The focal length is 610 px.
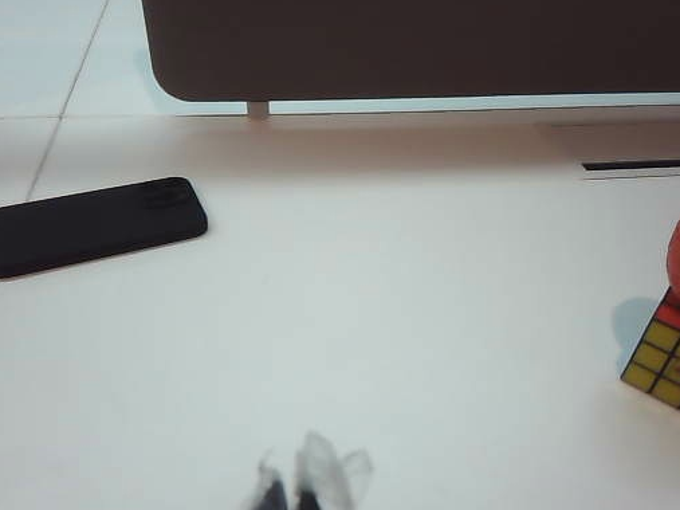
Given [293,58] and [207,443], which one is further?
[293,58]

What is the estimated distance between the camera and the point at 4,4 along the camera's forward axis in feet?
2.874

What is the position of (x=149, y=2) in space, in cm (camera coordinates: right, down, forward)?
(-17.1, -22.7, 55.5)

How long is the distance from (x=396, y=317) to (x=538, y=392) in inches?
4.22

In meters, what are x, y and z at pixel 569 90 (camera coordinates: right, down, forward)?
(0.257, -0.184, 0.684)

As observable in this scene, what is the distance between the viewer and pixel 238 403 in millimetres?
370

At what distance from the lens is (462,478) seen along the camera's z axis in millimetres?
337

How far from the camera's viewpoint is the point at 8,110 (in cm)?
63.8

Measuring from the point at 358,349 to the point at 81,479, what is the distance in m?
0.180

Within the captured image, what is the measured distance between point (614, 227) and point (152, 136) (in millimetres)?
445

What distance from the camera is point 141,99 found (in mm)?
672

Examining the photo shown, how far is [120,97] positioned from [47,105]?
7.3 cm

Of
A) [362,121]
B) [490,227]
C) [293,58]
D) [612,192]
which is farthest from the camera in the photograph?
[362,121]

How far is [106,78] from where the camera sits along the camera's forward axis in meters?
0.710

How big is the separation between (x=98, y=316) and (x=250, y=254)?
4.70 inches

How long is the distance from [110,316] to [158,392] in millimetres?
80

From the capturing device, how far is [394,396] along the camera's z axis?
1.242 feet

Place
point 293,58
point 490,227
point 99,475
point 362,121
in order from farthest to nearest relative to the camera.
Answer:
1. point 362,121
2. point 293,58
3. point 490,227
4. point 99,475

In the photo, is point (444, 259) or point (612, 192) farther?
point (612, 192)

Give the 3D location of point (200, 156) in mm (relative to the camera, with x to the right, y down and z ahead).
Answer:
(-134, -95, 590)

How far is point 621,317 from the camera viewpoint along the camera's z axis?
0.443m

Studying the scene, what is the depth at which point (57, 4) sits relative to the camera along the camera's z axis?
88.6 cm

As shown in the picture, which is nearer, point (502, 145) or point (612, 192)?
point (612, 192)
